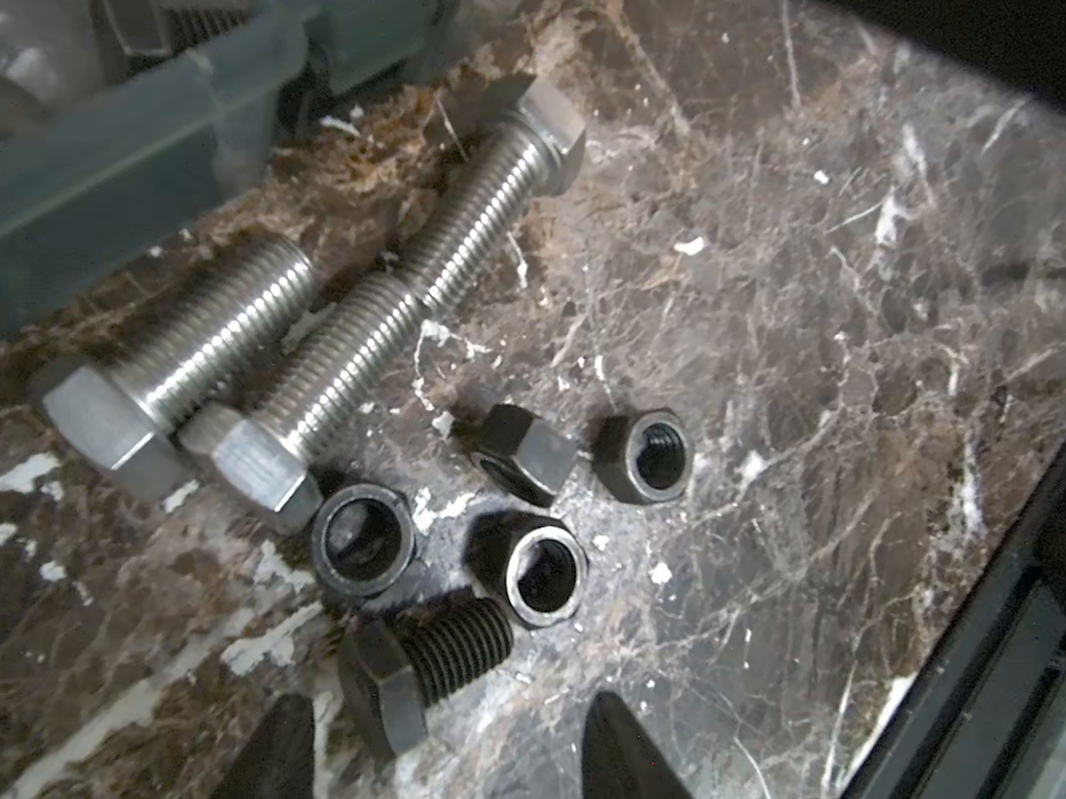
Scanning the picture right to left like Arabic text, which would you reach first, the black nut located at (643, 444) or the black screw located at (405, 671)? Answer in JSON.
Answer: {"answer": "the black nut"}
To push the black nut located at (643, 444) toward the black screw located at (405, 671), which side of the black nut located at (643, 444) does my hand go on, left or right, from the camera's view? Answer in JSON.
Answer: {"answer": "right"}
